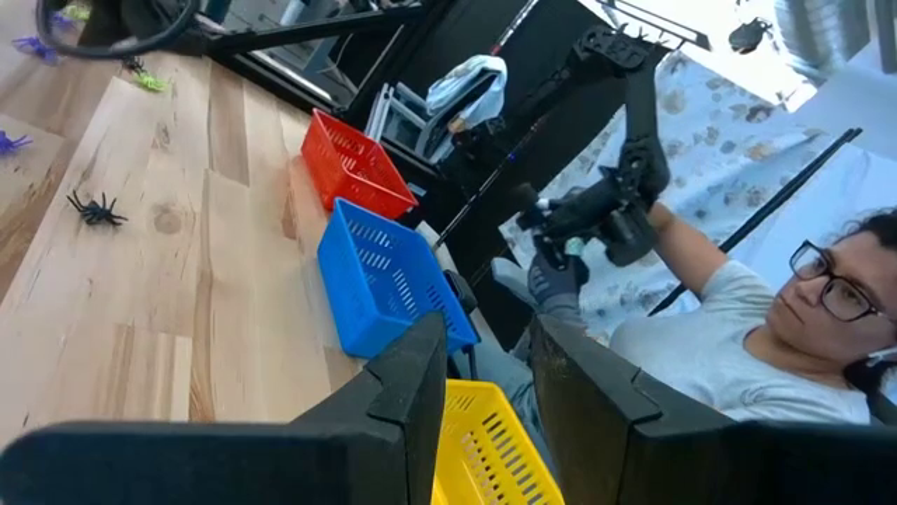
If the gripper moved sideways into the purple spider trinket located at (23, 142), which side of the gripper, left or right, would lead into the contact, as the camera sees it?
left
If this photo were printed mirror-reversed across a two-page spread, which page would the purple spider trinket located at (23, 142) be on, right or left?
right
